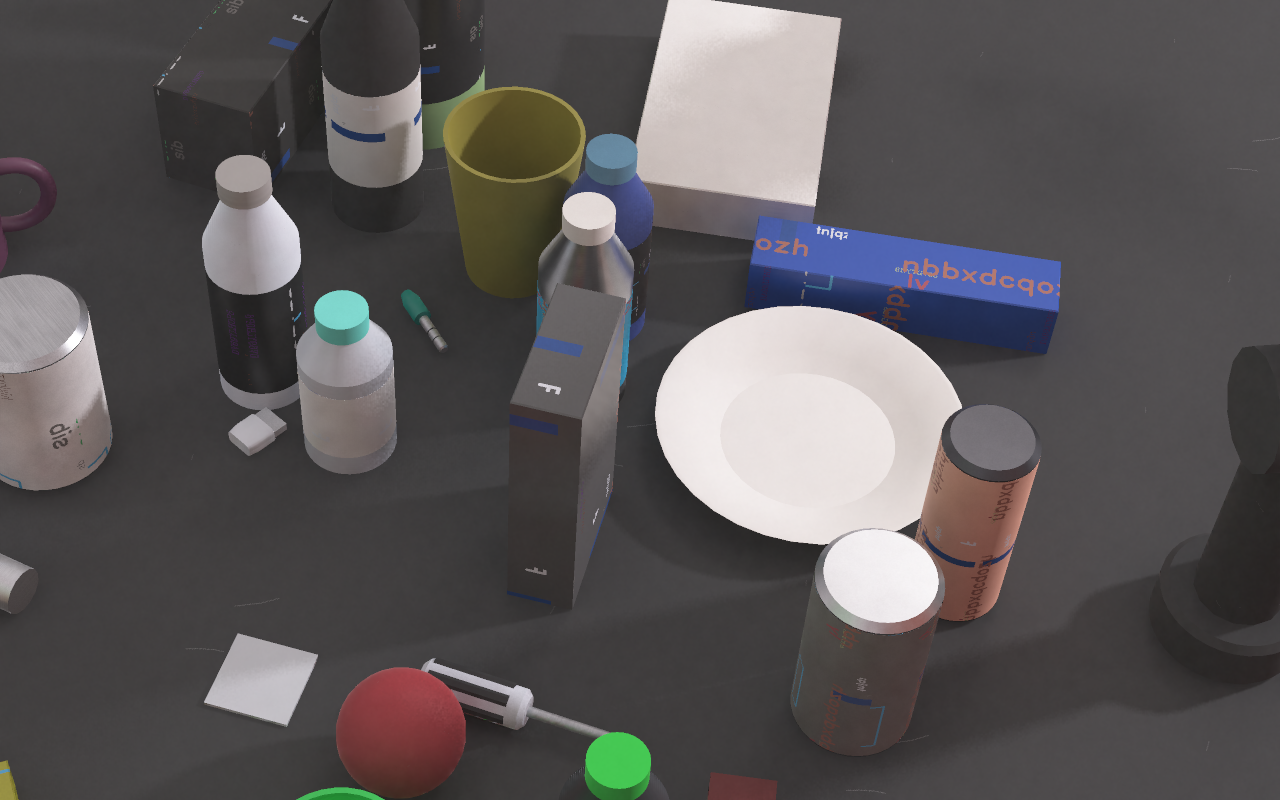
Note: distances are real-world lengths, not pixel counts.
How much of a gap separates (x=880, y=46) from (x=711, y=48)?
144 mm

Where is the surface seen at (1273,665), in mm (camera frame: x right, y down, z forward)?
(349, 146, 1189)

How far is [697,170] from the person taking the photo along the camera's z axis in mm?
1394

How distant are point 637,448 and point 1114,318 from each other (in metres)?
0.329

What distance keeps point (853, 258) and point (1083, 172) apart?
219mm

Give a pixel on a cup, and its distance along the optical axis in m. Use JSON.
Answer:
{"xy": [510, 207], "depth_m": 1.290}

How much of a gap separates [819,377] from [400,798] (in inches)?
15.30

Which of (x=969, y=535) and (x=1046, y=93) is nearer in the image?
(x=969, y=535)

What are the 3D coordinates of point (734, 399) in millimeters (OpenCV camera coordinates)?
(57, 0, 1313)

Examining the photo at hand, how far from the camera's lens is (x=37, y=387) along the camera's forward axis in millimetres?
1175

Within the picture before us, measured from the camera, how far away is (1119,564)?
125.1 cm

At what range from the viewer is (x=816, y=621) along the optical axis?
1.092 metres

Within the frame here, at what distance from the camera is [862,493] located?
127.1cm

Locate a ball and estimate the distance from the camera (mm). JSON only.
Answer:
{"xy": [400, 732], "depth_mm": 1079}

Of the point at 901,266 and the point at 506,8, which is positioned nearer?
the point at 901,266

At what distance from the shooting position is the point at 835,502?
49.80 inches

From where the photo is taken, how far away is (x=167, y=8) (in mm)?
1532

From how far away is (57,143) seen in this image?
4.707 ft
